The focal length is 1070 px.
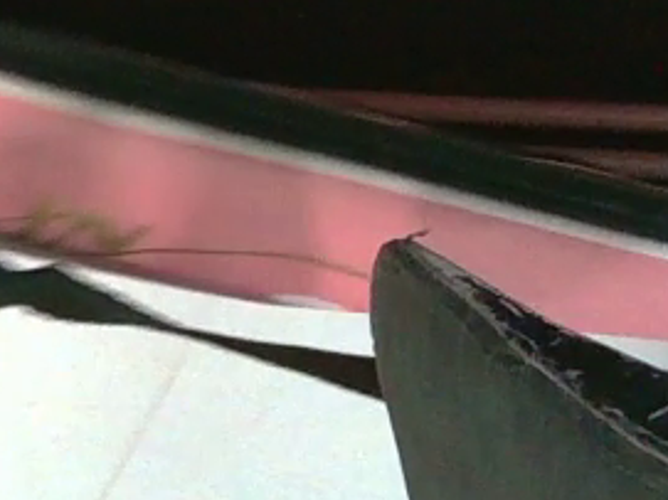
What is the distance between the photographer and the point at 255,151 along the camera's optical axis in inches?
6.17

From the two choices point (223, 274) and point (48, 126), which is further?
point (223, 274)

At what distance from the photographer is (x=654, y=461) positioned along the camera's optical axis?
0.269 ft

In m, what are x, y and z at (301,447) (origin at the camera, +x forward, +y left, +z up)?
(0.323, 0.011, -0.057)

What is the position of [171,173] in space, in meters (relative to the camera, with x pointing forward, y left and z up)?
(0.159, 0.025, 0.011)

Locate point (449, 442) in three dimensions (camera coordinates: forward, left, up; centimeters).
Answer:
(12.3, -1.2, -2.0)

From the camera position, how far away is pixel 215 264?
17.5 cm

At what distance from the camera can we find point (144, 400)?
323 millimetres

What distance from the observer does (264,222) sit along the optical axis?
0.167m

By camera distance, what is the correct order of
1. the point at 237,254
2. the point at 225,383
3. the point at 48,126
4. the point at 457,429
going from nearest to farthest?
the point at 457,429 < the point at 48,126 < the point at 237,254 < the point at 225,383

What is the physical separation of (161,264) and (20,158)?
0.031 metres

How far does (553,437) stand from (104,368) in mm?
246

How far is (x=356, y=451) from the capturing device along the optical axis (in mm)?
323

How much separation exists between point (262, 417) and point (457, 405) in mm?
210

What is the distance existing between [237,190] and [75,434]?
7.14 inches

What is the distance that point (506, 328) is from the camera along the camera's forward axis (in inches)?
4.49

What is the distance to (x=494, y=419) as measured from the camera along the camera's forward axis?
0.362ft

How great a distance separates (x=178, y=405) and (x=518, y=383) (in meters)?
0.232

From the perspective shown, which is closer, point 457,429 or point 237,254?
point 457,429

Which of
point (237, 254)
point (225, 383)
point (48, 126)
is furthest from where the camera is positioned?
point (225, 383)

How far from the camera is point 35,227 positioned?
0.167 metres

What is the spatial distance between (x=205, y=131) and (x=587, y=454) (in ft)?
0.265

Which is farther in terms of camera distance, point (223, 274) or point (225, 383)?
point (225, 383)
